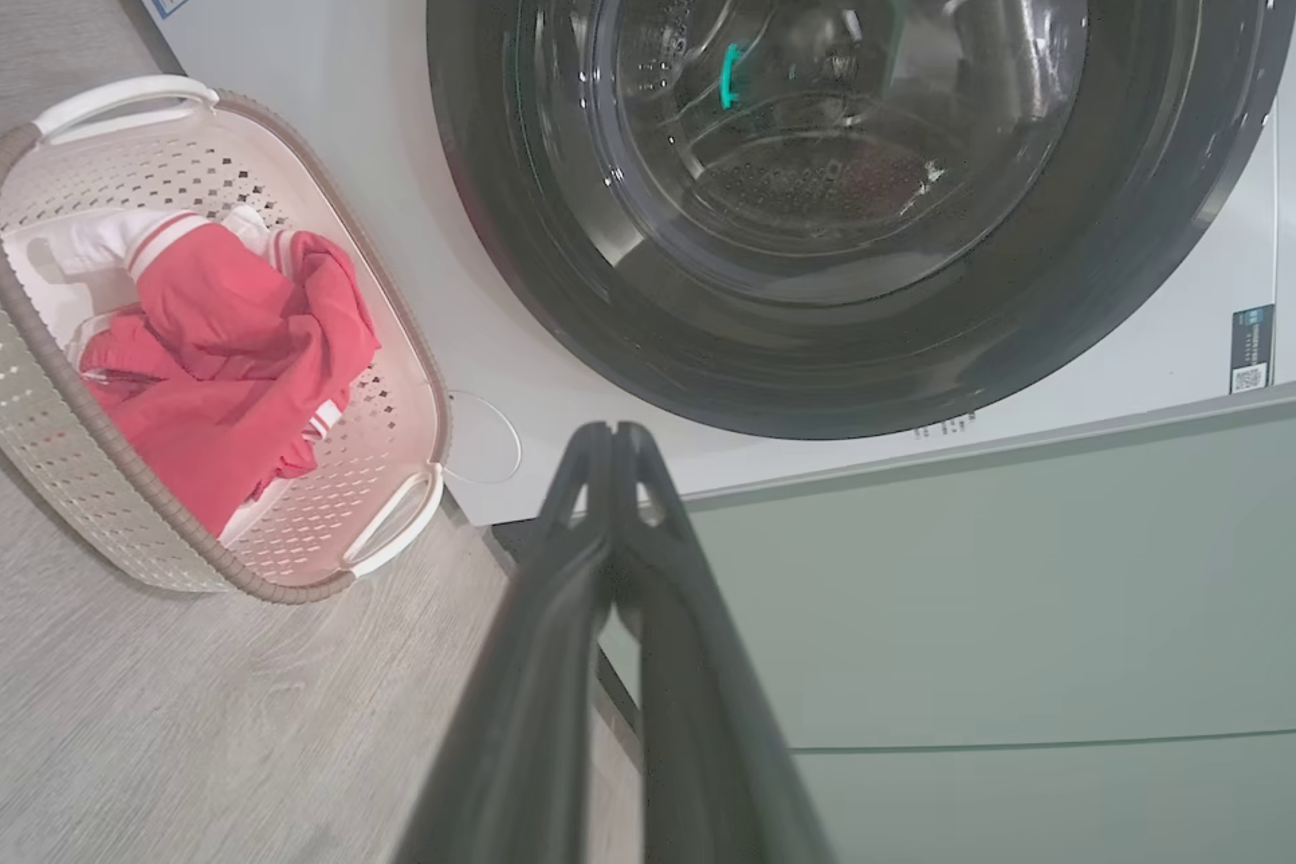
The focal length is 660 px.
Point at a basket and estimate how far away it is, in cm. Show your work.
Position in the image: (205, 154)
Edges: (12, 463), (366, 242)
Size in pixels = sqrt((366 - 12)^2 + (463 - 242)^2) = 417 px
True size ≈ 26.1 cm
Distance = focal length * true size / size in pixels = 660 * 26.1 / 417 = 41.3 cm
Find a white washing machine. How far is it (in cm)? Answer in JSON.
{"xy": [843, 184], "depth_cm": 47.1}
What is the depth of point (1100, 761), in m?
0.733
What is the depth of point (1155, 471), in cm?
52.6
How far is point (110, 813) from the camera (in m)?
0.398
